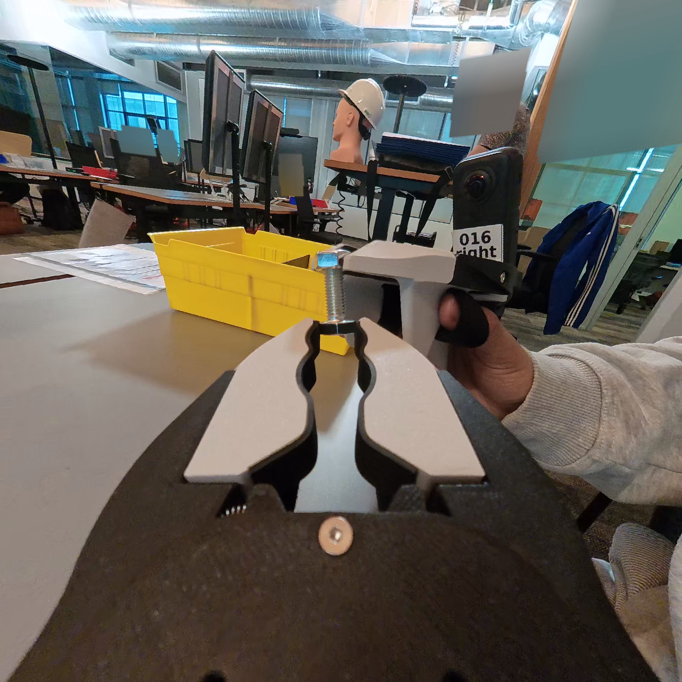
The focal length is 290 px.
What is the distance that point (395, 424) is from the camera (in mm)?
75

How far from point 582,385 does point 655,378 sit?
0.06 meters

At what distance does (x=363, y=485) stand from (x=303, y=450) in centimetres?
15.8

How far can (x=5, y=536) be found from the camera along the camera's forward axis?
0.15 metres

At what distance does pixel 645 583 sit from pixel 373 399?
29.7 centimetres

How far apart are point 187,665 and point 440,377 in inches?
3.15

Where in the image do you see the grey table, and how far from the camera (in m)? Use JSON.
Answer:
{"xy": [74, 369], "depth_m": 0.269}

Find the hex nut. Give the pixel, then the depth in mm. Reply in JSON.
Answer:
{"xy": [335, 328], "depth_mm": 132}

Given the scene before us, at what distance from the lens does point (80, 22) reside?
4709mm

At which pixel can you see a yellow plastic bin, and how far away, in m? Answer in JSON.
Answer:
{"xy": [236, 280], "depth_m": 0.354}

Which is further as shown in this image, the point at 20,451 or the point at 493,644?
the point at 20,451

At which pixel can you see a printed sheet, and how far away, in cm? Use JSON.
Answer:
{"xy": [99, 260], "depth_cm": 56.7}

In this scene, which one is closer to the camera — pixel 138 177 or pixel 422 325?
pixel 422 325

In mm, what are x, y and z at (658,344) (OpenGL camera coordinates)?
(275, -3, -248)

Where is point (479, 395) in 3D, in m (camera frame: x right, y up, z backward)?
(0.097, -0.039, -0.201)

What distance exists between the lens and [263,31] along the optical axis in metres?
4.03

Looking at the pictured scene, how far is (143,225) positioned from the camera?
2.22 meters

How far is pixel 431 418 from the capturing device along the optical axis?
77 millimetres

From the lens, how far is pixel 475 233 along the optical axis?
22.1 cm

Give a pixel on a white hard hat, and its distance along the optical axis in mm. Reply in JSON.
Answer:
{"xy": [367, 98], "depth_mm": 1426}

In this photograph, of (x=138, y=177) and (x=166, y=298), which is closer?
(x=166, y=298)

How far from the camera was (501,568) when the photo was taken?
46mm
